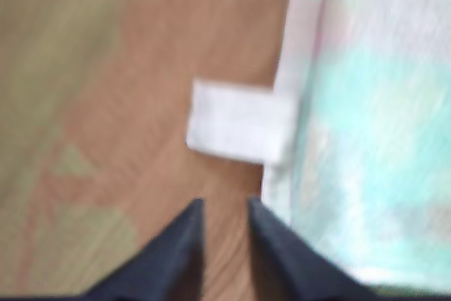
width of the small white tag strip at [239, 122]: 33 mm
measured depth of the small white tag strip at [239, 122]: 193 mm
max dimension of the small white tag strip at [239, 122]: 48 mm
